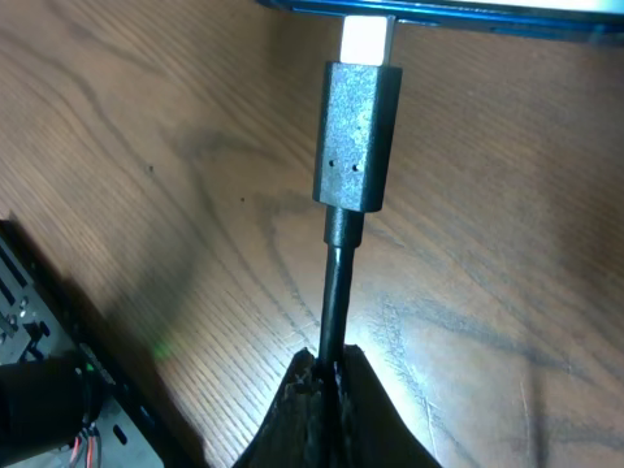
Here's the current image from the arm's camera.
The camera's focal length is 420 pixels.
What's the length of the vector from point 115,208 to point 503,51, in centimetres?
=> 31.3
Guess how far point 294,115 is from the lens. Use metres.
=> 0.299
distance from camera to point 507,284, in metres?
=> 0.229
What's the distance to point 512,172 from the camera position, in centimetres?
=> 23.6
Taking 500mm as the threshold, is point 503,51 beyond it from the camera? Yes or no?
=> No
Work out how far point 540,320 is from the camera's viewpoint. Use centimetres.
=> 22.0
